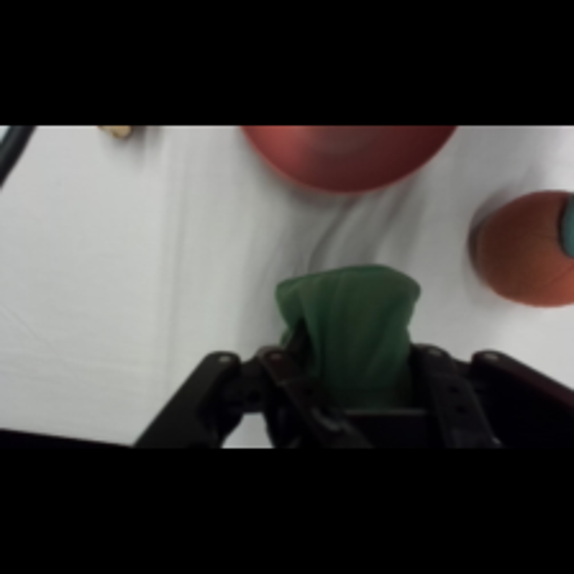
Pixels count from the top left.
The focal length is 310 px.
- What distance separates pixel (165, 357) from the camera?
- 329 millimeters
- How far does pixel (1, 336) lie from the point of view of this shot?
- 331 millimeters
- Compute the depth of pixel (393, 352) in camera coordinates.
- 128 millimeters
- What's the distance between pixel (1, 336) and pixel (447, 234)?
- 469 millimeters
